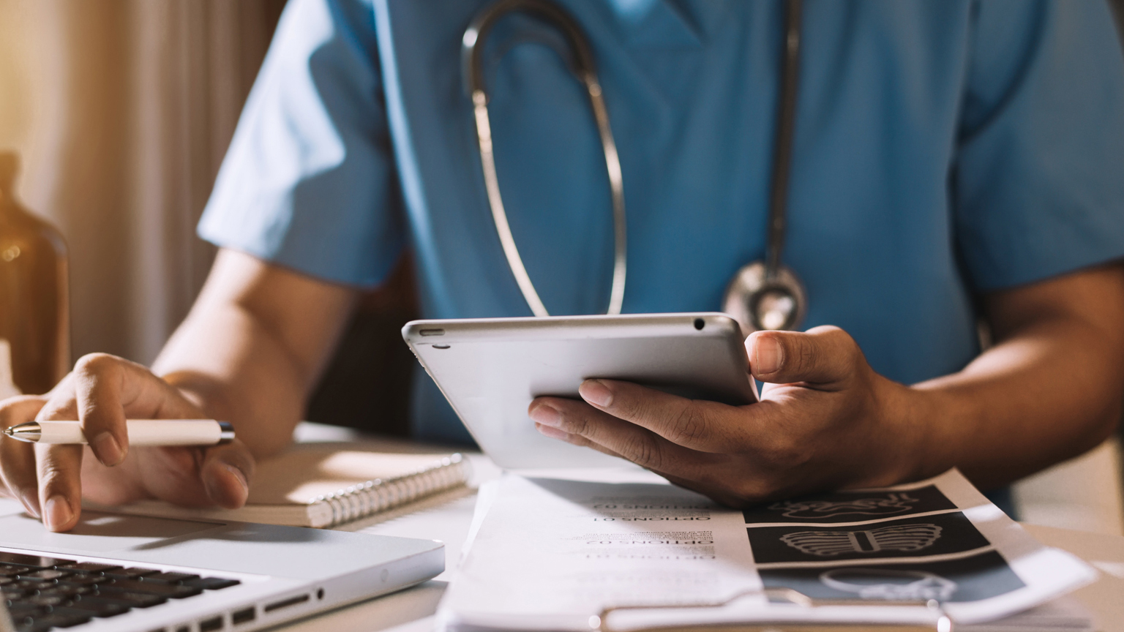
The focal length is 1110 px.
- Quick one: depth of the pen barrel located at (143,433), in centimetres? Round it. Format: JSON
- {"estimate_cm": 46}
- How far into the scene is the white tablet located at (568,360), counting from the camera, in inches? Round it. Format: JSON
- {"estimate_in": 15}
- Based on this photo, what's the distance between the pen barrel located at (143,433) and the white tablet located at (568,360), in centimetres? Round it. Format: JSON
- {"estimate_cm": 19}
